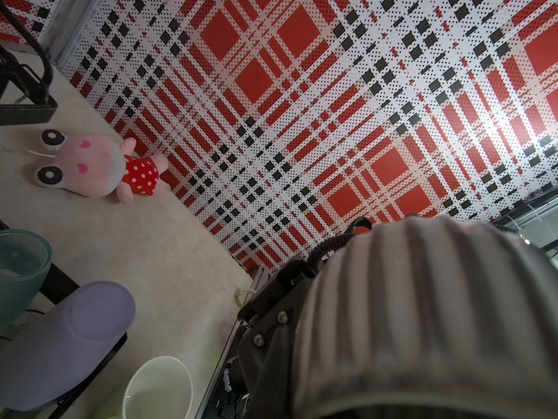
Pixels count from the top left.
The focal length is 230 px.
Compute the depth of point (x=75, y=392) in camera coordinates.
11.0 inches.

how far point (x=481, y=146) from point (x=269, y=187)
21.1 inches.

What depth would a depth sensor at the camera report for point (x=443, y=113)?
20.3 inches.

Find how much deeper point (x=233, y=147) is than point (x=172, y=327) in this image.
7.2 inches.

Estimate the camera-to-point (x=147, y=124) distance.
26.0 inches.

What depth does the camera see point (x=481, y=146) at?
20.7 inches.

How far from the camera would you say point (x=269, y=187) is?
26.1 inches.

